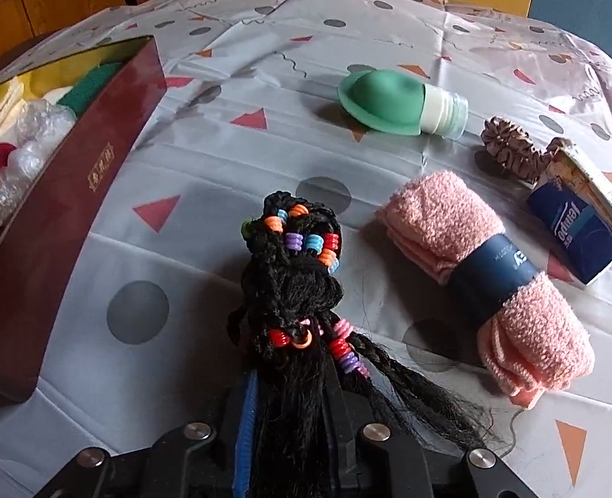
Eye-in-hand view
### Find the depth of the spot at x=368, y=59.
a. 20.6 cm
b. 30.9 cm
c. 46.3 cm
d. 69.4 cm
b

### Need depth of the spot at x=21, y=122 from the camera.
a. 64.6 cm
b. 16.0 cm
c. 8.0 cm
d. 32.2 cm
b

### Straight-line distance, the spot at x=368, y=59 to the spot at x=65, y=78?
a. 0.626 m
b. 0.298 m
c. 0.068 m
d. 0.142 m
b

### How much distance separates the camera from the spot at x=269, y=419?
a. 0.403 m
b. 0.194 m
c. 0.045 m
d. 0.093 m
d

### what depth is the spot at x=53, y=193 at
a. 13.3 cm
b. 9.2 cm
a

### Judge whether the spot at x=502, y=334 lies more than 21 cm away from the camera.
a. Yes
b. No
b

